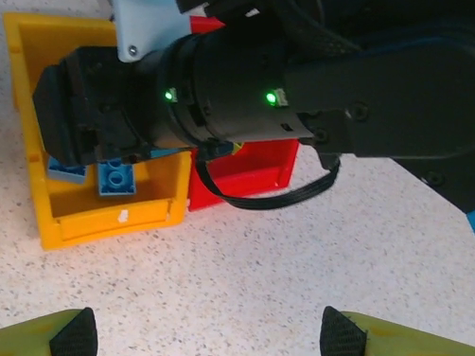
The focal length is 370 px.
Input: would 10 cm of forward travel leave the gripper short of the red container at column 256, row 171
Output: yes
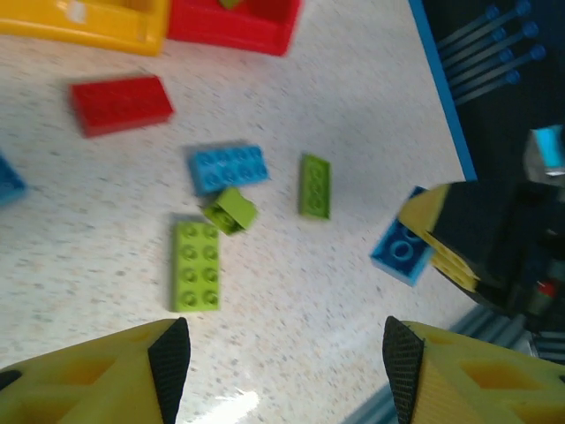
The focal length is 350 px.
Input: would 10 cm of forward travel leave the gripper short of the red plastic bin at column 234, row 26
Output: yes
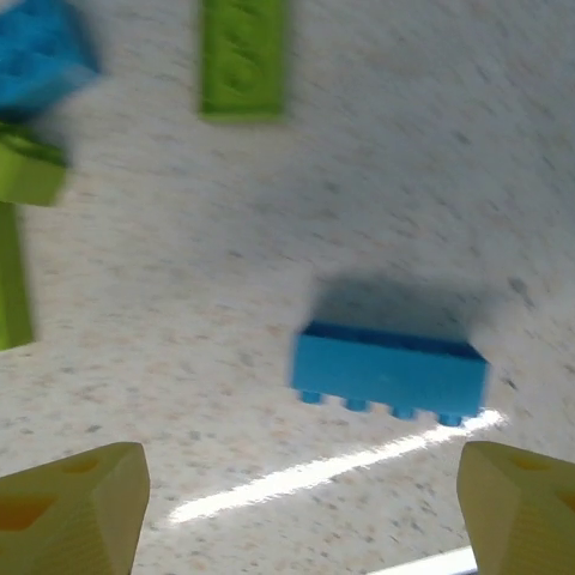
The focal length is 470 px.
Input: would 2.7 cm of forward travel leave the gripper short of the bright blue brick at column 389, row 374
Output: yes
